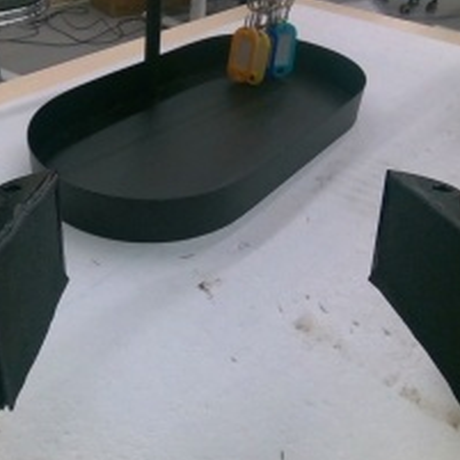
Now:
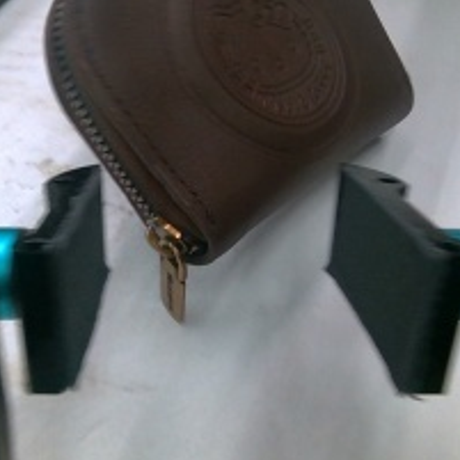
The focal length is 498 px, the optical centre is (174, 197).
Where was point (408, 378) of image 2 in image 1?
on the gripper
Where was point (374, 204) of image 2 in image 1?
on the gripper
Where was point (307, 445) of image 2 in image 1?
out of view
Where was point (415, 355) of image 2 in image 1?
on the gripper
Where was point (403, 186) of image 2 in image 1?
on the gripper
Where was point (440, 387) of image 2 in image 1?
on the gripper
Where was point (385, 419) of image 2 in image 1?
out of view
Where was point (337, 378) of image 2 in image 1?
out of view
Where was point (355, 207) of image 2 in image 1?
on the gripper
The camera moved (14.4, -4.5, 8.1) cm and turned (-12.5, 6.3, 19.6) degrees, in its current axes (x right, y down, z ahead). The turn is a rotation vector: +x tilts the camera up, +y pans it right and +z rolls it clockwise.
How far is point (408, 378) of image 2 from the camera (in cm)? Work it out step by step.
In image 1: it moves with the camera, so can't triangulate
Depth by eye ~ 8.0 cm
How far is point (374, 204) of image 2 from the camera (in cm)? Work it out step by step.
In image 1: it moves with the camera, so can't triangulate
Depth by eye ~ 8.9 cm
